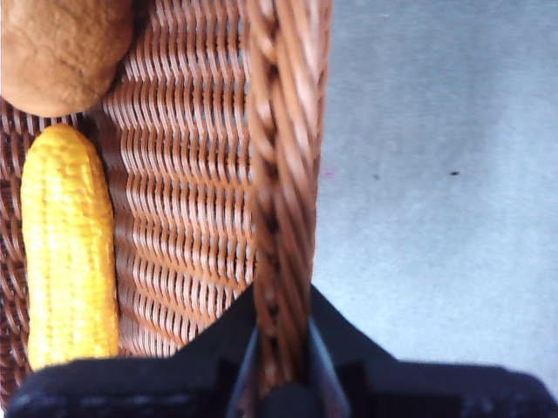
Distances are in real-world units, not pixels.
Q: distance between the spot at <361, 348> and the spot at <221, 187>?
About 104 millimeters.
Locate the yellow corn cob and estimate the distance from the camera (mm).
<67, 252>, 189 millimeters
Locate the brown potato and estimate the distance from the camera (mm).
<58, 51>, 167 millimeters
